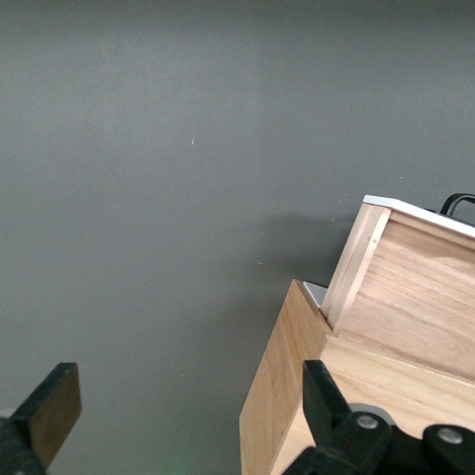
Q: Figure out the distance from the fingertips to the open drawer at (436,286). [inches]
A: 15.9 inches
